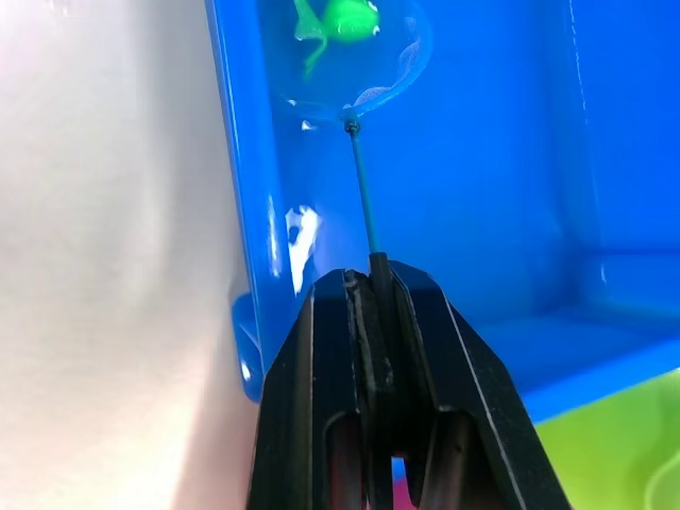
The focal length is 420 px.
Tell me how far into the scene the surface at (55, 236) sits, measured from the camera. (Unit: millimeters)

About 139 mm.

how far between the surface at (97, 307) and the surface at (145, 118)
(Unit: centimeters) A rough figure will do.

My estimate is 7 cm.

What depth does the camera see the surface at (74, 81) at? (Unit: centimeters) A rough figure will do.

Roughly 14 cm from the viewpoint.

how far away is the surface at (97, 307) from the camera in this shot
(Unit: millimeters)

Maybe 144 mm.

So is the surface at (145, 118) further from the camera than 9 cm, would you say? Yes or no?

Yes

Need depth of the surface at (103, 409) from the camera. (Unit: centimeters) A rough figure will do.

Approximately 15 cm.

